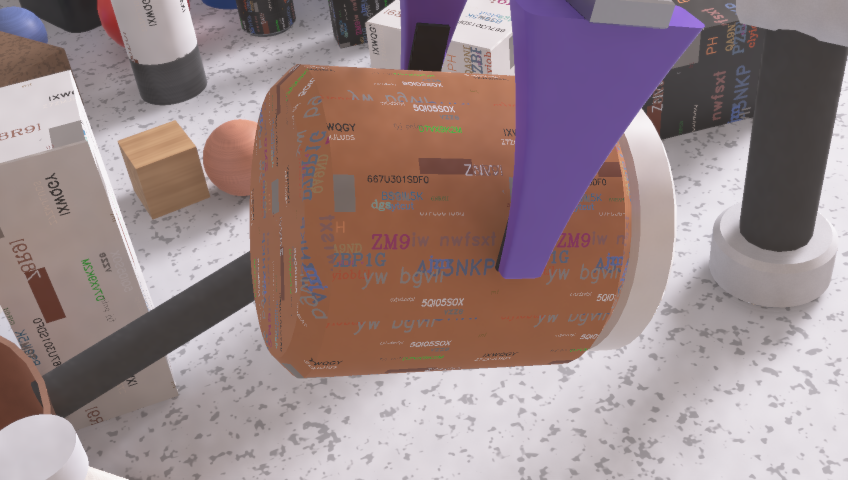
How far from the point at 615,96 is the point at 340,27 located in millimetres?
720

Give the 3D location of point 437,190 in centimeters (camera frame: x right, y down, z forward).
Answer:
(0.3, -1.2, 25.3)

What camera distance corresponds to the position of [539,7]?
20.6 centimetres

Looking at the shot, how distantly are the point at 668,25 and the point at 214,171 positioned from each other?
555 millimetres

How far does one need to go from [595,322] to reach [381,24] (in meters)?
0.342

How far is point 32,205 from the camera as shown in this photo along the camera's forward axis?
1.626 feet

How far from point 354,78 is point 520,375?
353 mm

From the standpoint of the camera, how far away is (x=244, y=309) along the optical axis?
657 mm

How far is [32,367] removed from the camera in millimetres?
465

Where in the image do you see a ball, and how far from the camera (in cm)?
(230, 156), 71.8 cm

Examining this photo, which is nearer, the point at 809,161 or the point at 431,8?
the point at 431,8

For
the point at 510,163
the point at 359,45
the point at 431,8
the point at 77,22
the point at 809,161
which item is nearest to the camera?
the point at 510,163

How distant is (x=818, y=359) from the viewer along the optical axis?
57.8cm

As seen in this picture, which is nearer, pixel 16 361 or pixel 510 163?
pixel 510 163

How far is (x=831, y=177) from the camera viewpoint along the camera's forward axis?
0.709m

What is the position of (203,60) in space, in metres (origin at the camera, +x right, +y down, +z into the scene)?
(-0.205, -0.167, 0.933)

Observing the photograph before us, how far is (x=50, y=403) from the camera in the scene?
0.449 meters

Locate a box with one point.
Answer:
(67, 243)

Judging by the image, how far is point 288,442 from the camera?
0.566 meters
